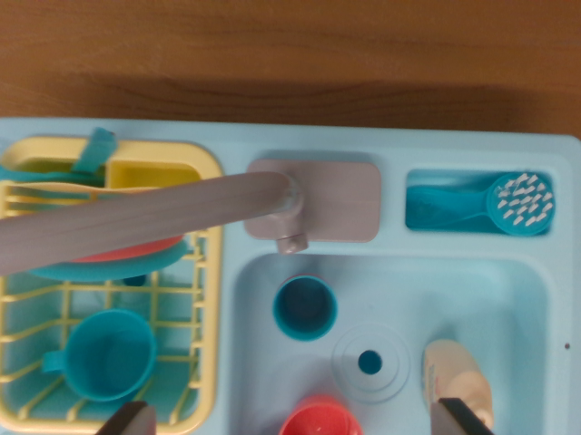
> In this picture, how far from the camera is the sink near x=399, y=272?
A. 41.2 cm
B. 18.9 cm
A. 41.2 cm
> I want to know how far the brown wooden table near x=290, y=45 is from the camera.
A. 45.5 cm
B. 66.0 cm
A. 45.5 cm
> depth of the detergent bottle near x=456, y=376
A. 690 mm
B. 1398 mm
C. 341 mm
C. 341 mm
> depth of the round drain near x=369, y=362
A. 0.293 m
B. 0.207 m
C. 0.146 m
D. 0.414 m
D. 0.414 m
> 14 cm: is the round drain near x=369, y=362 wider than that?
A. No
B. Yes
A. No
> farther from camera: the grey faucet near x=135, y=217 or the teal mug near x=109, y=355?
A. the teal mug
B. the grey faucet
A. the teal mug
